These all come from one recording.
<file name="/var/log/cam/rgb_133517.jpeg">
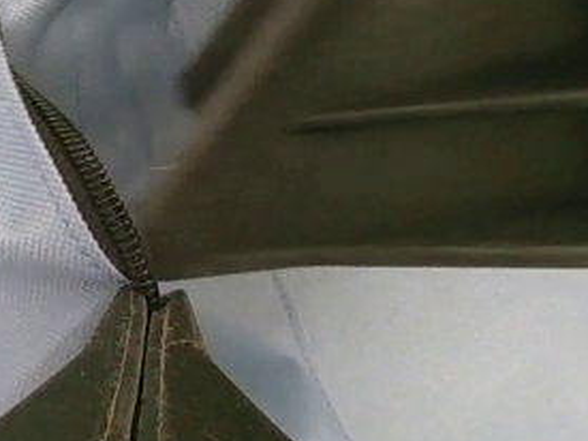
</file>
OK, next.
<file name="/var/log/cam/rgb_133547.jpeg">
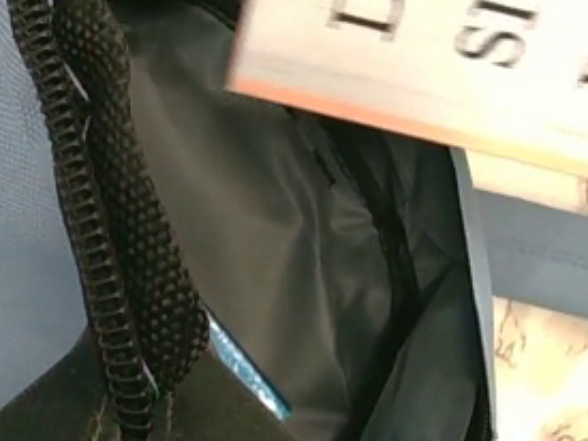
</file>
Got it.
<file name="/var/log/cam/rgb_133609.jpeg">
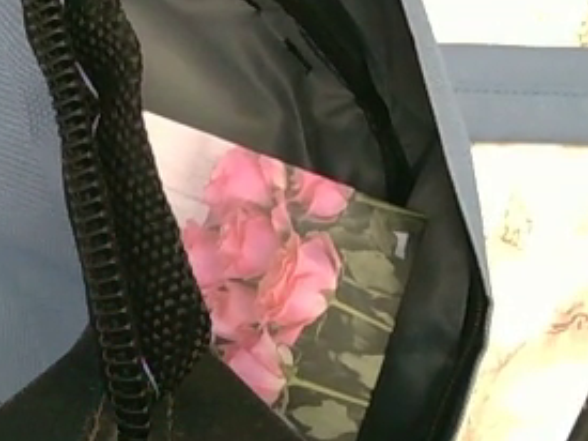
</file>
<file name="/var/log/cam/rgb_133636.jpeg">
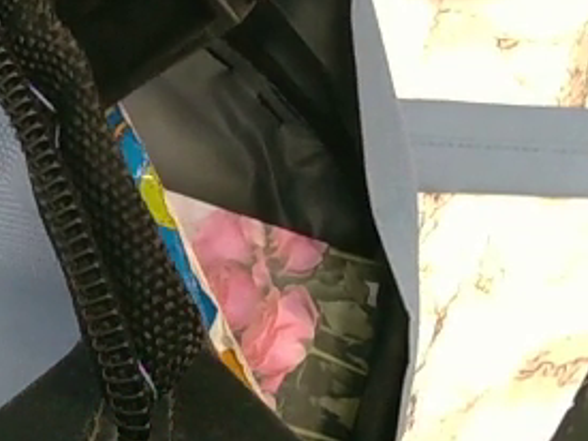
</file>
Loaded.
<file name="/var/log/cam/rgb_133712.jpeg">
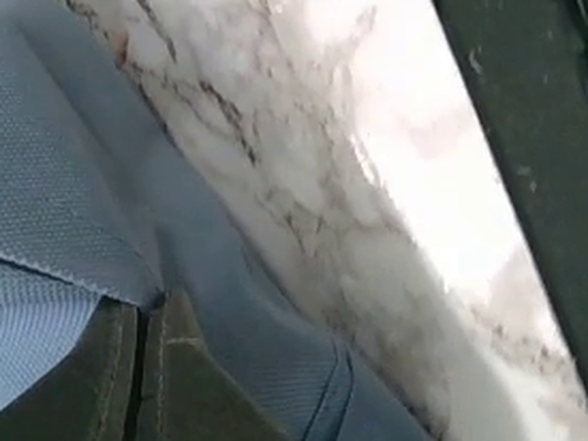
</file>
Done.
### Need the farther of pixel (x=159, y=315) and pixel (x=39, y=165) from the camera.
pixel (x=39, y=165)

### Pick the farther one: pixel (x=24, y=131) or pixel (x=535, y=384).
pixel (x=535, y=384)

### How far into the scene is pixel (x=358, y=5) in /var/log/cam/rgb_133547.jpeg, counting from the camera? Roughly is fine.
207 millimeters

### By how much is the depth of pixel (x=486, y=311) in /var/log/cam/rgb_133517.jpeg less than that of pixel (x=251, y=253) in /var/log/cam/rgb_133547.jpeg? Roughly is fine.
110 millimeters

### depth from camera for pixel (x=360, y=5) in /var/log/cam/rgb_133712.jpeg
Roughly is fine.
244 millimeters

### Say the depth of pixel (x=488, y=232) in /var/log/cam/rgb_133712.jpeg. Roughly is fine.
263 millimeters

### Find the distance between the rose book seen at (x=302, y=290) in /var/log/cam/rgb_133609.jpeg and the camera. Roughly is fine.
282 millimeters

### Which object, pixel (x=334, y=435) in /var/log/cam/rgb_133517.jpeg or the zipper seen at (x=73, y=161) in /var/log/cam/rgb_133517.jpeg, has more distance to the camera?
pixel (x=334, y=435) in /var/log/cam/rgb_133517.jpeg

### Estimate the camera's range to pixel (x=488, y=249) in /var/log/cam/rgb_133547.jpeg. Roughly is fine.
397 millimeters

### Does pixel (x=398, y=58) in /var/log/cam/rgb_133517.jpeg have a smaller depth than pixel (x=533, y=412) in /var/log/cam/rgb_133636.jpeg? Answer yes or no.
yes

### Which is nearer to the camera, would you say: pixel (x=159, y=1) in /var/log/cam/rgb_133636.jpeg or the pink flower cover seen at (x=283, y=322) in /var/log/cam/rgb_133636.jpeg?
pixel (x=159, y=1) in /var/log/cam/rgb_133636.jpeg

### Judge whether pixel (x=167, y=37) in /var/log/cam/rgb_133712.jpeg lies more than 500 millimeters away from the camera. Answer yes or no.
no

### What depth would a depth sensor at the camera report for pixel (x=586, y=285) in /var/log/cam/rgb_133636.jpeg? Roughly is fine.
435 millimeters

